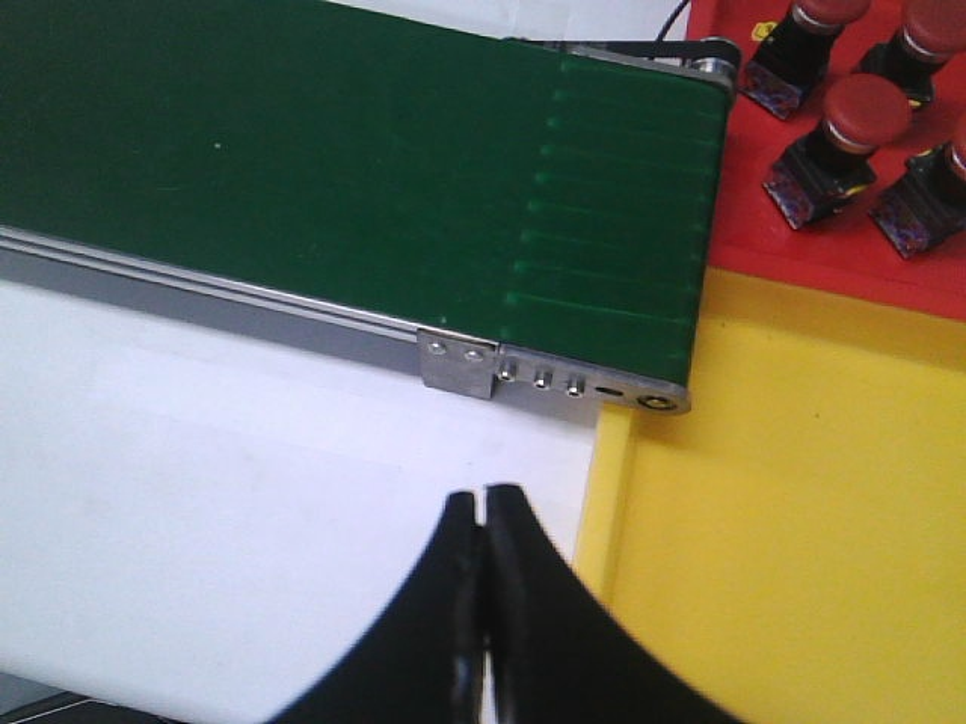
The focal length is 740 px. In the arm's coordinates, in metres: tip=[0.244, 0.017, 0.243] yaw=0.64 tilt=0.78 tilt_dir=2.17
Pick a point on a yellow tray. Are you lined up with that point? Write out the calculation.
Yellow tray: at (773, 534)
Going straight down, the gripper lands at: (473, 632)
Error right in the picture ≈ 0.136 m
Error up in the picture ≈ 0.040 m
Picture right, in the arm's axes = (cos(yaw), sin(yaw)) = (cos(0.64), sin(0.64)) = (0.802, 0.597)
Picture up, in the arm's axes = (-sin(yaw), cos(yaw)) = (-0.597, 0.802)
Move = error right × picture right + error up × picture up = 0.136 × (0.802, 0.597) + 0.040 × (-0.597, 0.802) = (0.085, 0.113) m
Goal = tip + move = (0.244, 0.017) + (0.085, 0.113) = (0.329, 0.130) m
Length of the move = √(0.085² + 0.113²) = 0.141 m
Lined up (within 0.02 m)? 0.141 ≥ 0.02, so no
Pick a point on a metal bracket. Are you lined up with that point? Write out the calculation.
Metal bracket: at (458, 362)
Going straight down, the gripper lands at: (473, 632)
Error right in the picture ≈ -0.007 m
Error up in the picture ≈ 0.103 m
Picture right, in the arm's axes = (cos(yaw), sin(yaw)) = (cos(0.64), sin(0.64)) = (0.802, 0.597)
Picture up, in the arm's axes = (-sin(yaw), cos(yaw)) = (-0.597, 0.802)
Move = error right × picture right + error up × picture up = -0.007 × (0.802, 0.597) + 0.103 × (-0.597, 0.802) = (-0.067, 0.078) m
Goal = tip + move = (0.244, 0.017) + (-0.067, 0.078) = (0.177, 0.095) m
Length of the move = √((-0.067)² + 0.078²) = 0.103 m
Lined up (within 0.02 m)? 0.103 ≥ 0.02, so no
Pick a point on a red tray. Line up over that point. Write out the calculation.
Red tray: at (839, 255)
Going straight down, the gripper lands at: (473, 632)
Error right in the picture ≈ 0.192 m
Error up in the picture ≈ 0.181 m
Picture right, in the arm's axes = (cos(yaw), sin(yaw)) = (cos(0.64), sin(0.64)) = (0.802, 0.597)
Picture up, in the arm's axes = (-sin(yaw), cos(yaw)) = (-0.597, 0.802)
Move = error right × picture right + error up × picture up = 0.192 × (0.802, 0.597) + 0.181 × (-0.597, 0.802) = (0.046, 0.260) m
Goal = tip + move = (0.244, 0.017) + (0.046, 0.260) = (0.290, 0.277) m
Length of the move = √(0.046² + 0.260²) = 0.264 m
Lined up before the move (within 0.02 m)? 0.264 ≥ 0.02, so no
